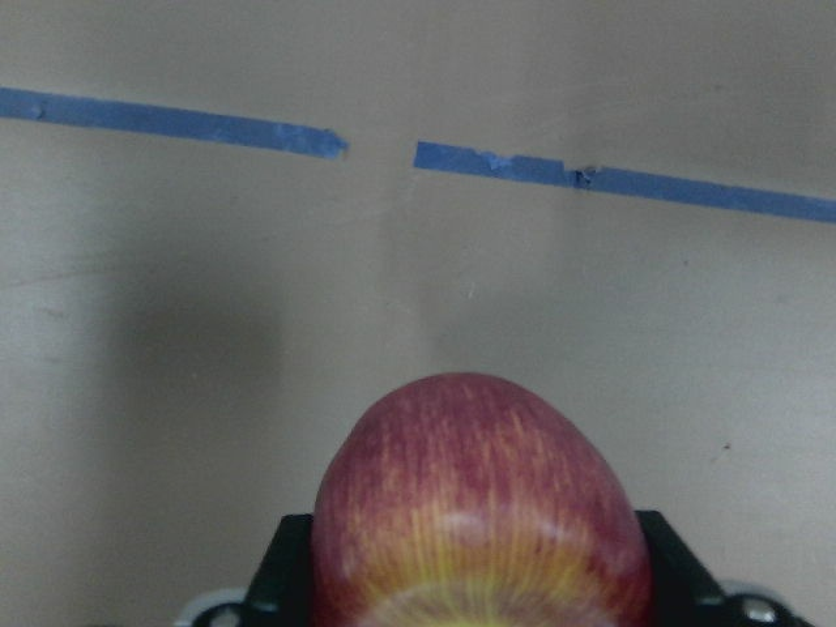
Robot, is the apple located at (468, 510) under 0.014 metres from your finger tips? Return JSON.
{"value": false}
